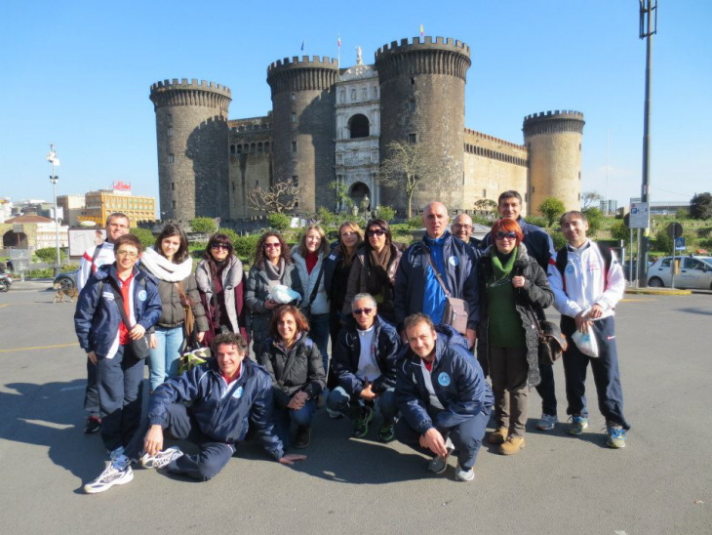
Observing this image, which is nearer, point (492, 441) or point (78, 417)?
point (492, 441)

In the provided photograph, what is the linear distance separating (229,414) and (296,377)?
2.08 ft

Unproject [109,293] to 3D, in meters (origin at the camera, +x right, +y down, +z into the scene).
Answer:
(-1.84, 0.19, 3.97)

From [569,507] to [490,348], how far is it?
4.28ft

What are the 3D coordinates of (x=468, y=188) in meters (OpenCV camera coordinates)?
(10.40, -7.25, 49.19)

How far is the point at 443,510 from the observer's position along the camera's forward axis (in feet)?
10.4

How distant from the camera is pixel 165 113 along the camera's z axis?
46.9m

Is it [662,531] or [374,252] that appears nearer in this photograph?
[662,531]

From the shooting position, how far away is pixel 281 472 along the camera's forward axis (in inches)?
146

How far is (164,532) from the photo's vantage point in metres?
2.97

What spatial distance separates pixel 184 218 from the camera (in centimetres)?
4741

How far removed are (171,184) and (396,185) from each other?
67.4 ft

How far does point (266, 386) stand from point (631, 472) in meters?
2.58

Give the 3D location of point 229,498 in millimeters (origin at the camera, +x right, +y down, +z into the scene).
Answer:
(-790, 1442, 3330)

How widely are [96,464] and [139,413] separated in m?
0.45

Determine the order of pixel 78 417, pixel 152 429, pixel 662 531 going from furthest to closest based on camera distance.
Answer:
1. pixel 78 417
2. pixel 152 429
3. pixel 662 531

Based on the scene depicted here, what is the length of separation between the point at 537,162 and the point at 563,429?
190 feet

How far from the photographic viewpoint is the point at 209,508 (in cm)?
322

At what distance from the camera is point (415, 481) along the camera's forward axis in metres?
3.53

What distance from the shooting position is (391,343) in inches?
170

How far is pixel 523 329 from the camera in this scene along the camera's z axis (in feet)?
13.0

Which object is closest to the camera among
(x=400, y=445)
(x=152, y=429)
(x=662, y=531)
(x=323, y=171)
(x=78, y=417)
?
(x=662, y=531)
